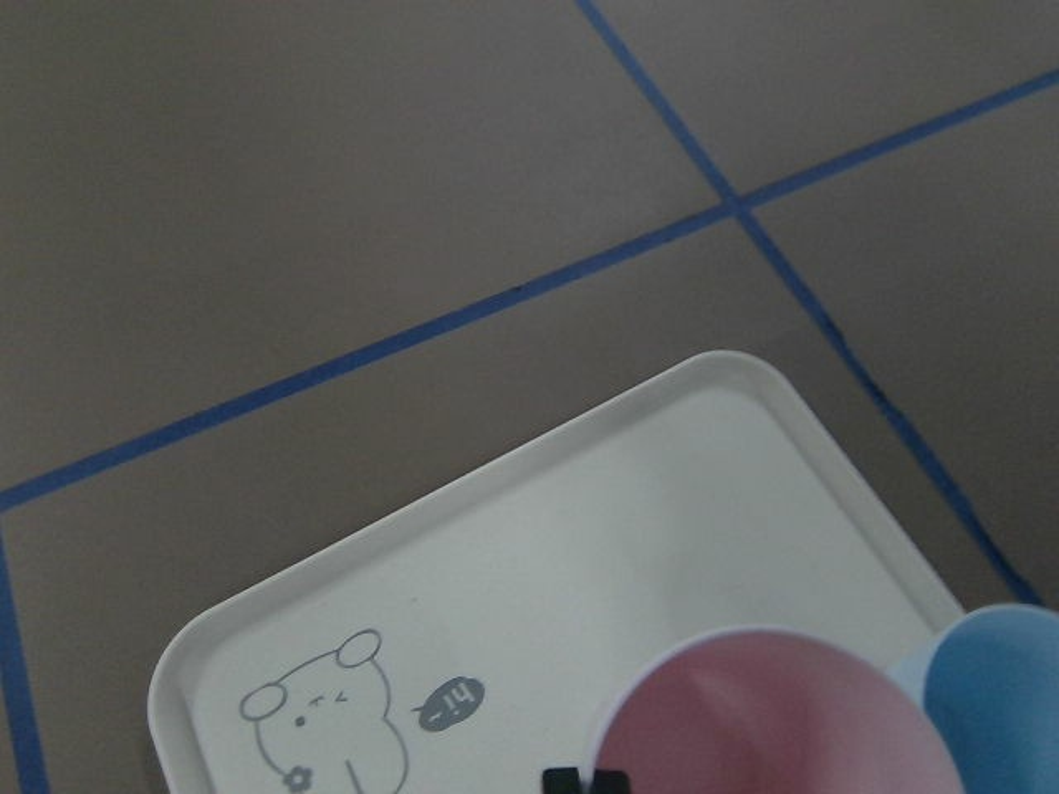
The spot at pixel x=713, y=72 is 0 millimeters above the work surface.
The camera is 354 millimeters above the work surface.
